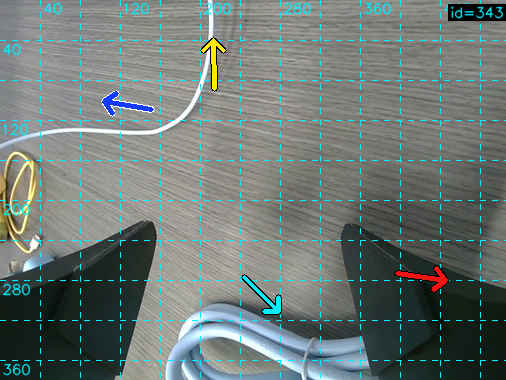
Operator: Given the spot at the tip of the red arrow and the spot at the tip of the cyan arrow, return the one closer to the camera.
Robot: The spot at the tip of the red arrow is closest.
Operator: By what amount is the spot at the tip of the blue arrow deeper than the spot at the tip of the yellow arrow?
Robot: Close to 7cm.
